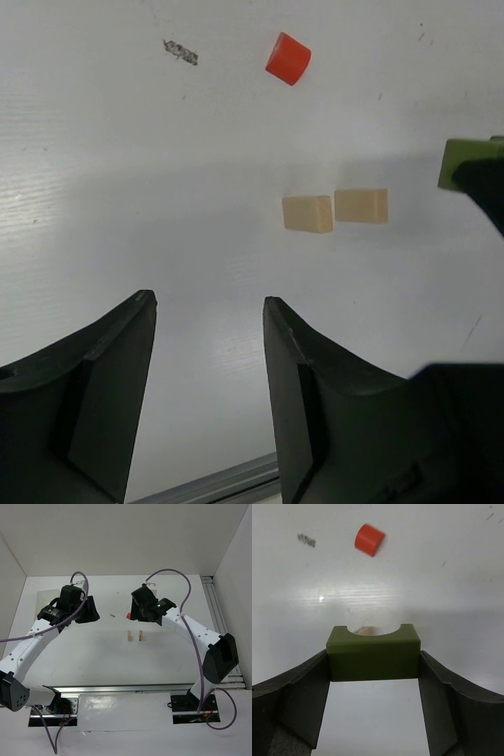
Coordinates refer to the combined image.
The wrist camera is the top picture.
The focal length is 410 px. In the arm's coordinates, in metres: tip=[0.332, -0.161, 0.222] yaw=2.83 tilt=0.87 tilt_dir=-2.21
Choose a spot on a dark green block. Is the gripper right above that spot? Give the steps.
Dark green block: pixel (458, 152)
Where the gripper would land: (127, 257)
Offset right in the image ≈ 0.161 m
Offset up in the image ≈ 0.070 m
Image right, in the arm's axes = (cos(yaw), sin(yaw)) = (cos(2.83), sin(2.83)) = (-0.952, 0.307)
Image up, in the arm's axes = (-sin(yaw), cos(yaw)) = (-0.307, -0.952)
Move = offset right · image right + offset up · image up = 0.161 · (-0.952, 0.307) + 0.070 · (-0.307, -0.952) = (-0.175, -0.017) m
New position = tip + move = (0.332, -0.161) + (-0.175, -0.017) = (0.157, -0.178) m
Length of the move = √((-0.175)² + (-0.017)²) = 0.176 m
Lined up (within 0.02 m)? 0.176 ≥ 0.02, so no
